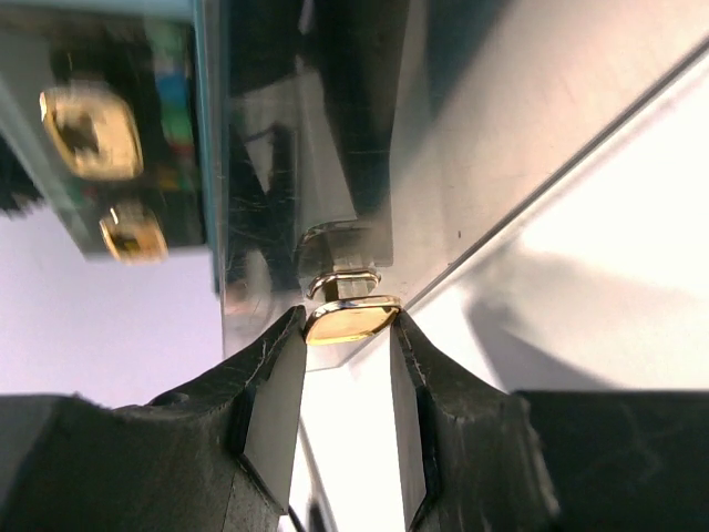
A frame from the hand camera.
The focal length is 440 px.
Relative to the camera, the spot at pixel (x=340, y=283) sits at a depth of 13.8 cm.
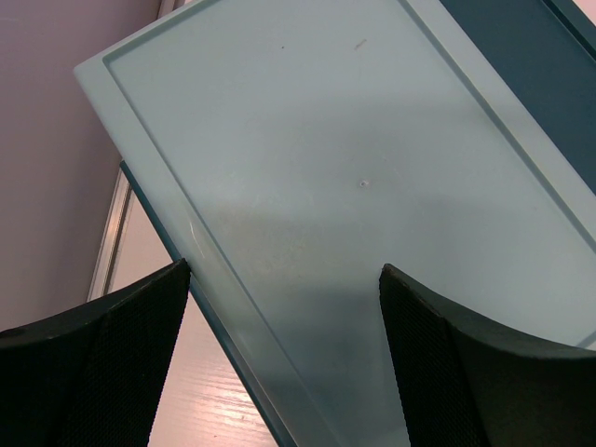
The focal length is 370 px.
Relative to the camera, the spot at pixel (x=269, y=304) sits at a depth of 14.6 cm.
